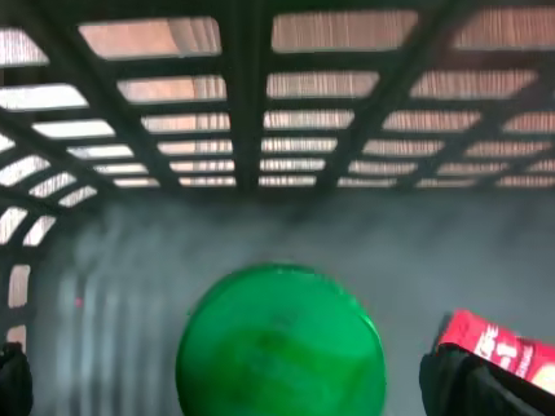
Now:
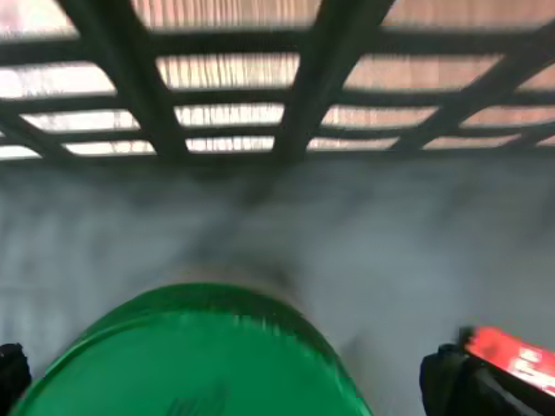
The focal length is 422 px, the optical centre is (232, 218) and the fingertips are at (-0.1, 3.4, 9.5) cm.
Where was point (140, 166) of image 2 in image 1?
[221, 195]
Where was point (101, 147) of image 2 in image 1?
[199, 180]
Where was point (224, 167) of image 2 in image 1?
[278, 196]
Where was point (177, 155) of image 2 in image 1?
[249, 187]
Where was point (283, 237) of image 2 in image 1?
[318, 249]
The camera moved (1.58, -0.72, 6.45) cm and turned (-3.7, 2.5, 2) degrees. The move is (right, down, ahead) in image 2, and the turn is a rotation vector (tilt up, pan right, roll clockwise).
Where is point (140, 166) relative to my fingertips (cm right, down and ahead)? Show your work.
Same point in image 1: (221, 195)
Lens distortion: small
Without the rotation = (221, 195) rotated by (3.7, -2.5, -2) degrees = (201, 168)
Shift in x = 201 - 140 = 61 px
Pixels from centre = 201 - 232 = -31 px
Depth = (focal length * move right - pixels from centre * move ahead) / shift = (422 * 1.58 - (-31) * 6.45) / 61 = (666.76 - (-199.95)) / 61 = 866.71 / 61 = 14.2 cm
Right of the camera = (x - centre x) * depth / focal length = (140 - 232) * 14.2 / 422 = -3.1 cm
Down from the camera = (y - centre y) * depth / focal length = (166 - 218) * 14.2 / 422 = -1.7 cm
Offset = (right, down, depth) - fingertips = (-3.1, -1.7, 14.2) - (-0.1, 3.4, 9.5) = (-3.0, -5.1, 4.7) cm
Between the fingers? no
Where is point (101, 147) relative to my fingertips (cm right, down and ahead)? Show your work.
Same point in image 1: (199, 180)
Lens distortion: small
Without the rotation = (199, 180) rotated by (3.7, -2.5, -2) degrees = (178, 154)
Shift in x = 178 - 101 = 77 px
Pixels from centre = 178 - 232 = -54 px
Depth = (focal length * move right - pixels from centre * move ahead) / shift = (422 * 1.58 - (-54) * 6.45) / 77 = (666.76 - (-348.3)) / 77 = 1015.06 / 77 = 13.2 cm
Right of the camera = (x - centre x) * depth / focal length = (101 - 232) * 13.2 / 422 = -4.1 cm
Down from the camera = (y - centre y) * depth / focal length = (147 - 218) * 13.2 / 422 = -2.2 cm
Offset = (right, down, depth) - fingertips = (-4.1, -2.2, 13.2) - (-0.1, 3.4, 9.5) = (-4.0, -5.6, 3.7) cm
Between the fingers? no
